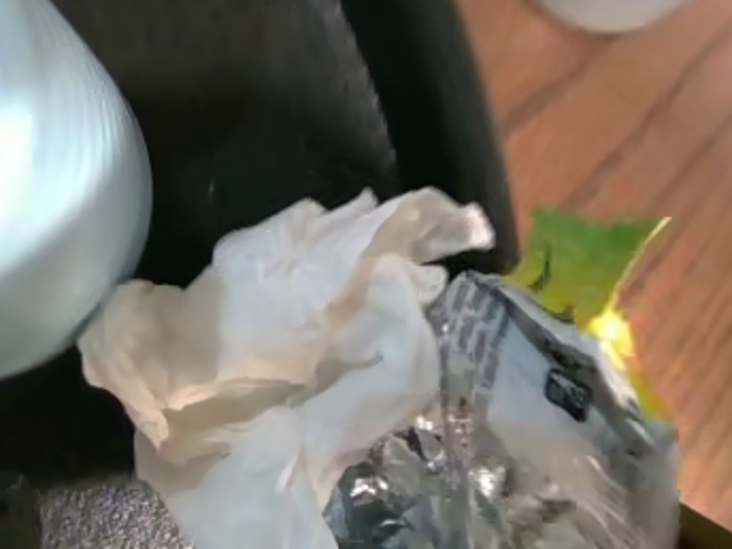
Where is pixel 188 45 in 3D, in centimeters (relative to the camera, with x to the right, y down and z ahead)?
(-3.8, -4.9, 14.3)

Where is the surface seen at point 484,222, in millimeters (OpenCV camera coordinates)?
(22, -10, 132)

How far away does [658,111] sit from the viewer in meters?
0.181

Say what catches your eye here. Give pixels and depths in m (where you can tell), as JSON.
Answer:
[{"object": "yellow-green wrapper", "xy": [584, 271]}, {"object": "white paper wad", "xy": [260, 388], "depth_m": 0.117}]

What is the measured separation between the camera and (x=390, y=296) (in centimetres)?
11.7

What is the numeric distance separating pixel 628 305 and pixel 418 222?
0.080 m

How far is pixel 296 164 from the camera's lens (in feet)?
0.490

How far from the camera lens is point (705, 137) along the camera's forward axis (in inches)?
7.28

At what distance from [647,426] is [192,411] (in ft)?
0.246

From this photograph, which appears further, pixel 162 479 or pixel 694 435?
pixel 694 435

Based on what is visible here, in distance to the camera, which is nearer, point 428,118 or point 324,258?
point 324,258

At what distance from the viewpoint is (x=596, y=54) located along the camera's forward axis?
17.6cm

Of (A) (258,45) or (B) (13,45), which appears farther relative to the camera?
(A) (258,45)

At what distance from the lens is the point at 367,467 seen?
11.6cm

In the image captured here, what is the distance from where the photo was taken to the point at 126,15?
0.140 meters

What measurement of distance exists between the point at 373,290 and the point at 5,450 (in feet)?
0.265

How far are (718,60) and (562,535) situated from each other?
15.1cm

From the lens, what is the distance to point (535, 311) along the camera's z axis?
77 millimetres
